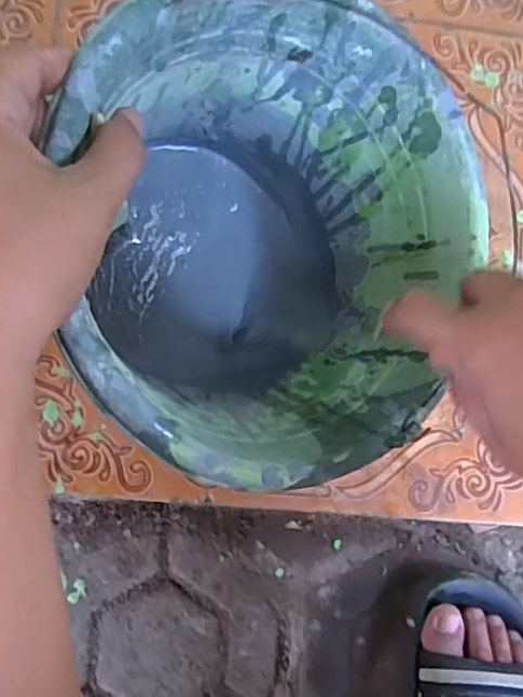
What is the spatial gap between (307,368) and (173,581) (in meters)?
0.20

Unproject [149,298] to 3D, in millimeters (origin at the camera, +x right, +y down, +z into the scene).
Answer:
(-79, -34, 457)

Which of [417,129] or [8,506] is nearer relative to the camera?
[8,506]

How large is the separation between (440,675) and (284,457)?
10.00 inches

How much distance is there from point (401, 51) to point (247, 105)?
102 millimetres

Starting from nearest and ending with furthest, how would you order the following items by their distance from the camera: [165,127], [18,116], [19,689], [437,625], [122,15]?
1. [19,689]
2. [18,116]
3. [122,15]
4. [165,127]
5. [437,625]

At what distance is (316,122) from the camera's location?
1.341 feet

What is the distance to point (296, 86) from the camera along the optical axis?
15.30 inches

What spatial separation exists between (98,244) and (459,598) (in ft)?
1.31

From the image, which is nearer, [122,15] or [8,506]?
[8,506]

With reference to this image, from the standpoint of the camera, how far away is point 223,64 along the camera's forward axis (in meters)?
0.37

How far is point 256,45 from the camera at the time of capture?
355 mm

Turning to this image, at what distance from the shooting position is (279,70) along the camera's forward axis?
37.7 centimetres

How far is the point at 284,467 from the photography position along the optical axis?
327 millimetres

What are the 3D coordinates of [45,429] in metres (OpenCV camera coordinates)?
(-0.158, 0.059, 0.471)

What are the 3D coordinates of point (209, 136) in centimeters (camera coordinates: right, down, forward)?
(-3.5, -14.3, 44.9)

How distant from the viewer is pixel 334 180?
43.6cm

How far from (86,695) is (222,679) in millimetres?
104

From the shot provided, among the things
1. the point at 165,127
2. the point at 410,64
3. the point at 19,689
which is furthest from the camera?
the point at 165,127

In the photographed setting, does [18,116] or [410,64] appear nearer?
[18,116]

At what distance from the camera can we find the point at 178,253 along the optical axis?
46.6cm

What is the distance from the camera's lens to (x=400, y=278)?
41.7 centimetres

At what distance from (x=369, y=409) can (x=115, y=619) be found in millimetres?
268
